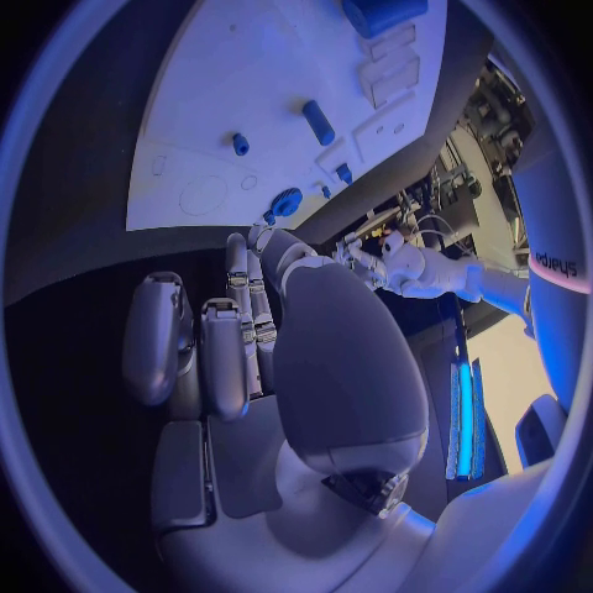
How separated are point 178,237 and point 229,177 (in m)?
0.122

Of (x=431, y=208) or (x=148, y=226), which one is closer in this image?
(x=148, y=226)

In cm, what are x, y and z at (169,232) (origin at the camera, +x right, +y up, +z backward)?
(-17.9, 7.4, -19.9)

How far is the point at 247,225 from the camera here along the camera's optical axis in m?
0.306

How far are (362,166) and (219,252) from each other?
337mm

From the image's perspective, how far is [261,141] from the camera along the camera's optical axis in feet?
0.491

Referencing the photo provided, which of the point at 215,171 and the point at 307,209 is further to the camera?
the point at 307,209

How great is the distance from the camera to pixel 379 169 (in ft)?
1.110

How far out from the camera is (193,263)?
11.37 inches

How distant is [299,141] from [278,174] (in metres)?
0.054

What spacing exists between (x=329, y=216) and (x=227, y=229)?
0.349m

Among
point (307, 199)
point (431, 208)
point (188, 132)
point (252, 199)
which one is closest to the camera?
point (188, 132)

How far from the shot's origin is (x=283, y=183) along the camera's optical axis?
0.240m

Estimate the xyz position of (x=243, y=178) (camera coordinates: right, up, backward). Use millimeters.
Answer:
(-62, 122, -190)

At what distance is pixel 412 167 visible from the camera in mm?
391

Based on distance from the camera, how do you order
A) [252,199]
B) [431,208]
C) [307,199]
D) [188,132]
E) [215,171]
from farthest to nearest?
[431,208] > [307,199] > [252,199] > [215,171] > [188,132]

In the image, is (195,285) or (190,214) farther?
(195,285)

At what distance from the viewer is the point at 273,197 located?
261 mm

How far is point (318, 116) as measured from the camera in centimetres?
11.6

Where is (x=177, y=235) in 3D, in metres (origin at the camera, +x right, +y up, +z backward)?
(-0.179, 0.076, -0.217)

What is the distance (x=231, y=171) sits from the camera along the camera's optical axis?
168mm

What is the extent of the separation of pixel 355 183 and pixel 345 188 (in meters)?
0.037

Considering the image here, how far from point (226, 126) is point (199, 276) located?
0.243m
